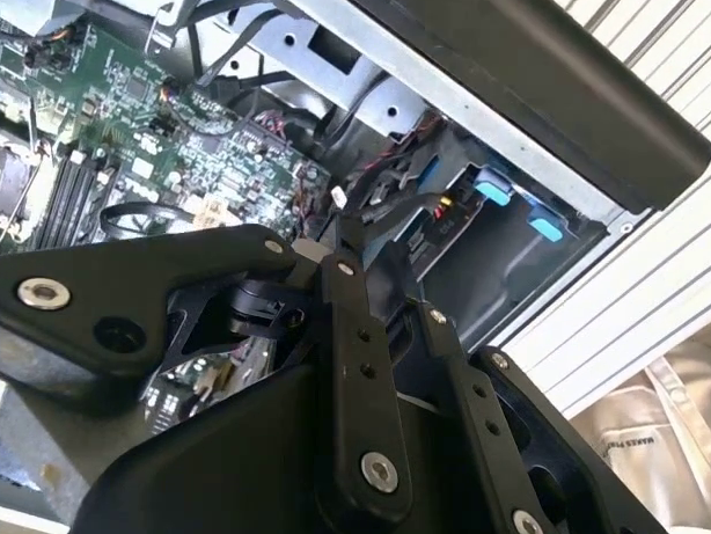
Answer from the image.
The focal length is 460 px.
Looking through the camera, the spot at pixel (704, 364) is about 66.8 centimeters away.
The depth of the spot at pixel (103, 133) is 32.1 centimeters.
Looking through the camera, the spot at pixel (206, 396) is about 42.6 centimeters away.
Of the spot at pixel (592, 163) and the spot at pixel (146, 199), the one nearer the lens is the spot at pixel (592, 163).
